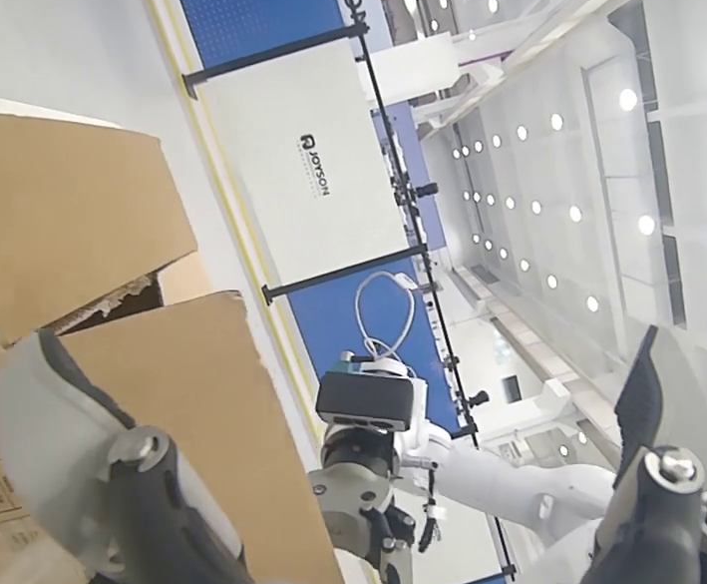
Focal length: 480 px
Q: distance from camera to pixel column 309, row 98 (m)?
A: 2.99 m
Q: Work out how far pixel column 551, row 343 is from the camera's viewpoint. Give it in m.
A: 7.27 m
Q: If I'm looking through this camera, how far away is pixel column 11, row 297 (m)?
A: 0.25 m
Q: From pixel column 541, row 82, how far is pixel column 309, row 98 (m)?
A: 4.48 m
